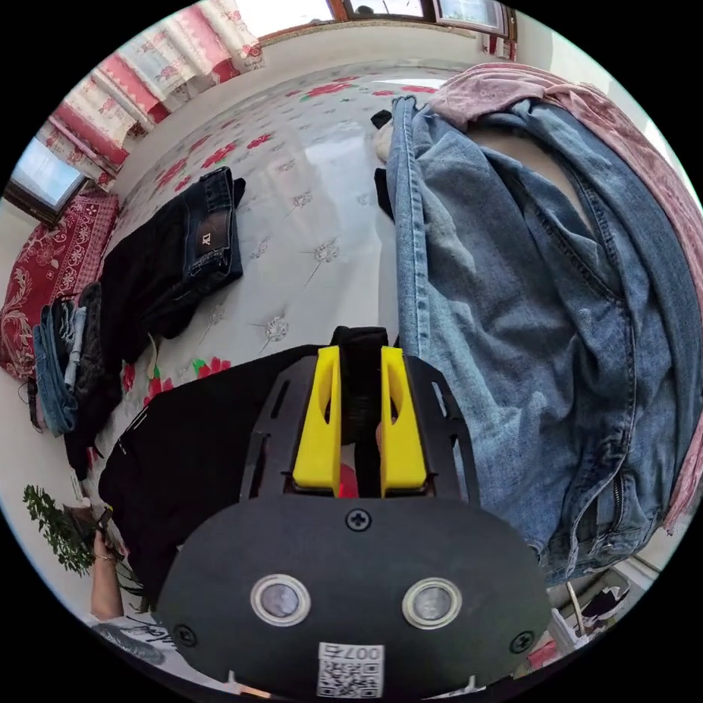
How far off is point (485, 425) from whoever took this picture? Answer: Approximately 18.3 cm.
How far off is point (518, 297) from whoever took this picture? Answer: Approximately 18.6 cm.
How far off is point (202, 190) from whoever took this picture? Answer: Approximately 26.7 cm.
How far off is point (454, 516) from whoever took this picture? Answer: Approximately 4.2 cm.
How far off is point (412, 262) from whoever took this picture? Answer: Approximately 20.2 cm.
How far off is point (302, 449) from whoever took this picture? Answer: Approximately 6.8 cm.
